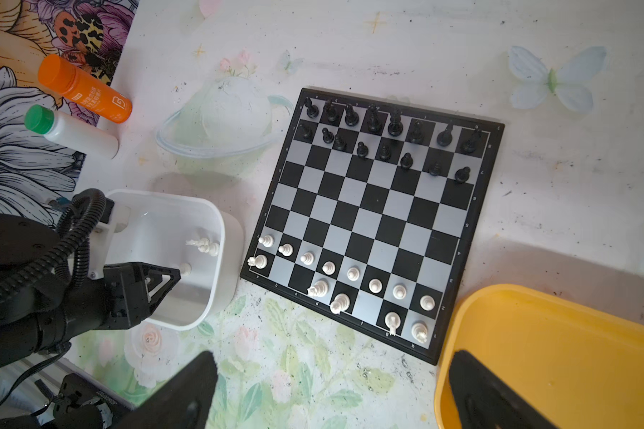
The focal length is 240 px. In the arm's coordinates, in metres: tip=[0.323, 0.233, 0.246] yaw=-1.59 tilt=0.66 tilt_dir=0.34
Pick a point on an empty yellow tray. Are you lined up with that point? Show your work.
Empty yellow tray: at (554, 353)
Going straight down, the gripper lands at: (376, 294)
Error right in the picture ≈ 0.191 m
Error up in the picture ≈ -0.055 m
Picture right, in the arm's axes = (cos(yaw), sin(yaw)) = (cos(-1.59), sin(-1.59)) = (-0.019, -1.000)
Picture up, in the arm's axes = (-sin(yaw), cos(yaw)) = (1.000, -0.019)
Move = error right * picture right + error up * picture up = 0.191 * (-0.019, -1.000) + (-0.055) * (1.000, -0.019) = (-0.059, -0.190) m
Target = tip + move = (0.323, 0.233) + (-0.059, -0.190) = (0.264, 0.043) m
Length of the move = sqrt((-0.059)^2 + (-0.190)^2) = 0.199 m
Lined up (within 0.02 m)? 0.199 >= 0.02, so no
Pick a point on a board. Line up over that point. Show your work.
Board: at (371, 207)
Going straight down, the gripper lands at: (376, 294)
Error right in the picture ≈ -0.003 m
Error up in the picture ≈ 0.105 m
Picture right, in the arm's axes = (cos(yaw), sin(yaw)) = (cos(-1.59), sin(-1.59)) = (-0.019, -1.000)
Picture up, in the arm's axes = (-sin(yaw), cos(yaw)) = (1.000, -0.019)
Move = error right * picture right + error up * picture up = -0.003 * (-0.019, -1.000) + 0.105 * (1.000, -0.019) = (0.105, 0.001) m
Target = tip + move = (0.323, 0.233) + (0.105, 0.001) = (0.428, 0.234) m
Length of the move = sqrt(0.105^2 + 0.001^2) = 0.105 m
Lined up to begin with (within 0.02 m)? 0.105 >= 0.02, so no
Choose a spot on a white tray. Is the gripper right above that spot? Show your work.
White tray: at (228, 238)
Going straight down, the gripper lands at: (376, 294)
Error right in the picture ≈ -0.191 m
Error up in the picture ≈ 0.069 m
Picture right, in the arm's axes = (cos(yaw), sin(yaw)) = (cos(-1.59), sin(-1.59)) = (-0.019, -1.000)
Picture up, in the arm's axes = (-sin(yaw), cos(yaw)) = (1.000, -0.019)
Move = error right * picture right + error up * picture up = -0.191 * (-0.019, -1.000) + 0.069 * (1.000, -0.019) = (0.073, 0.190) m
Target = tip + move = (0.323, 0.233) + (0.073, 0.190) = (0.396, 0.423) m
Length of the move = sqrt(0.073^2 + 0.190^2) = 0.204 m
Lined up (within 0.02 m)? 0.204 >= 0.02, so no
